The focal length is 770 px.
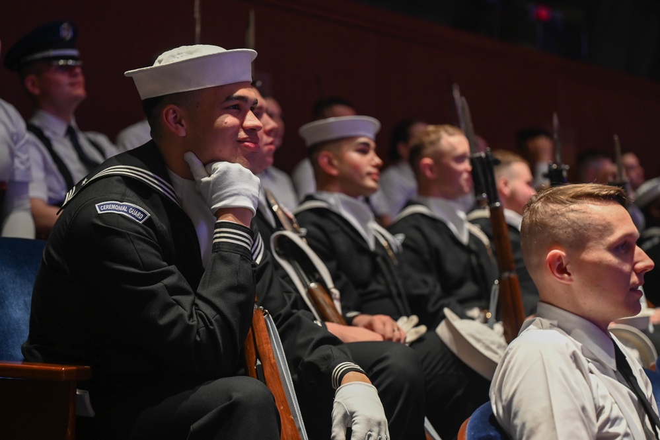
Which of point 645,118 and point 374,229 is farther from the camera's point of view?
point 645,118

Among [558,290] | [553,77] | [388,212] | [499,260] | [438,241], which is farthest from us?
[553,77]

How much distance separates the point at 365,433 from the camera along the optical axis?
189 centimetres

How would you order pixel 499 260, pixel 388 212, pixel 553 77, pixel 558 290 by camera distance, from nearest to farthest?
pixel 558 290
pixel 499 260
pixel 388 212
pixel 553 77

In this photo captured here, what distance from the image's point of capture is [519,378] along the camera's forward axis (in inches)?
63.7

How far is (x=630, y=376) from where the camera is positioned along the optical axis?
70.8 inches

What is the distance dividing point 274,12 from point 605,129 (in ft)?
12.6

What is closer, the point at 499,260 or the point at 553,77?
the point at 499,260

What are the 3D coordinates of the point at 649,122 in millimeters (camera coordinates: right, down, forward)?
(3264, -998, 7867)

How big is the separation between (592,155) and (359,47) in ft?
7.59

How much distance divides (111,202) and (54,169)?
197 centimetres

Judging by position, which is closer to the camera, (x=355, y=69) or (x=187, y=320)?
(x=187, y=320)

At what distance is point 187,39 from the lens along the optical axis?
4926 millimetres

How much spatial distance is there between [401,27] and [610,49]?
2.83 meters

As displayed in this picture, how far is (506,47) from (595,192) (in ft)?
17.2

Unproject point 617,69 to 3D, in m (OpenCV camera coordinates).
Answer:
(2.93, -1.54, 7.87)

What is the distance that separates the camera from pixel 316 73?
4.84 meters

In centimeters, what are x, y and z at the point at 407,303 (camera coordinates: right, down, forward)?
(35, 38, 351)

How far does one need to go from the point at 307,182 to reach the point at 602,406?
135 inches

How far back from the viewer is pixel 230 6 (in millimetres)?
5047

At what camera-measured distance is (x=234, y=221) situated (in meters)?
2.03

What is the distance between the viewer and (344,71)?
5.76 metres

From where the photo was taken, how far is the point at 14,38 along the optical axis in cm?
420
